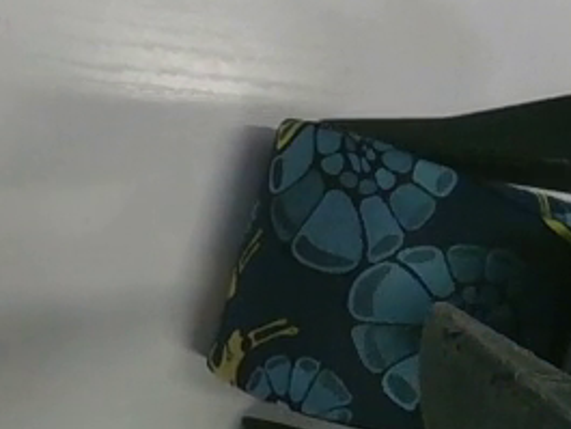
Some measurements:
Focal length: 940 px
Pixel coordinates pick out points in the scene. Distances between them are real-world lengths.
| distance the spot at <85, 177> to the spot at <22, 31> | 37 mm. |
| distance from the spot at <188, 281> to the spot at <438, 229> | 65 mm. |
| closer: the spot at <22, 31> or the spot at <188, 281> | The spot at <22, 31>. |
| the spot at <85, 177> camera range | 221 mm. |
